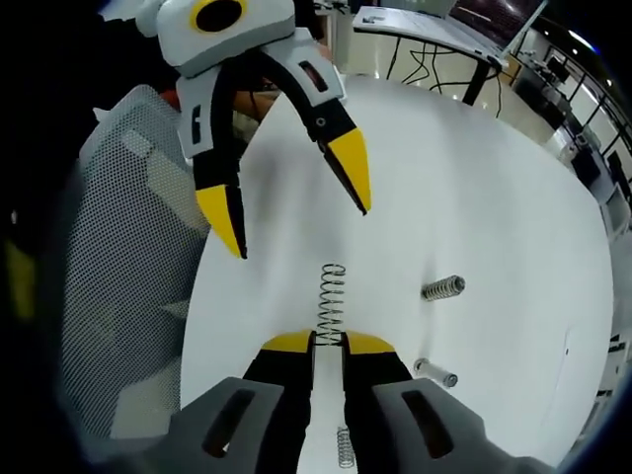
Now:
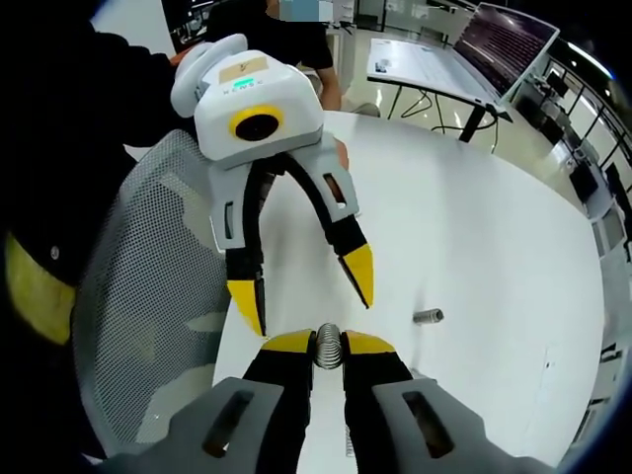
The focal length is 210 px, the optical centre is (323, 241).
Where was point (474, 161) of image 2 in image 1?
[479, 121]
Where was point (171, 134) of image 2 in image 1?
[134, 89]
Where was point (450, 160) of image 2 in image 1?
[454, 117]
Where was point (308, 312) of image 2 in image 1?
[287, 284]
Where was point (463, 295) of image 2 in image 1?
[480, 264]
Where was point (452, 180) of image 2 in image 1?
[457, 136]
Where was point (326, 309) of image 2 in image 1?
[309, 280]
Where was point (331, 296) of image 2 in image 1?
[316, 263]
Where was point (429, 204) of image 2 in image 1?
[433, 158]
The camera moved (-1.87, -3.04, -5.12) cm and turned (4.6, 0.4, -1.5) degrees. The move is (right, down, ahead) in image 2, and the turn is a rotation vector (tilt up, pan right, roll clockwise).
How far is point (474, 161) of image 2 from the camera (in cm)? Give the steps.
In image 1: (479, 121)
Lens distortion: too large to triangulate
Depth by eye ≈ 34.8 cm
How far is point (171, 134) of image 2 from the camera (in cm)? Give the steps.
In image 1: (134, 89)
Lens distortion: too large to triangulate
Depth by eye ≈ 16.2 cm
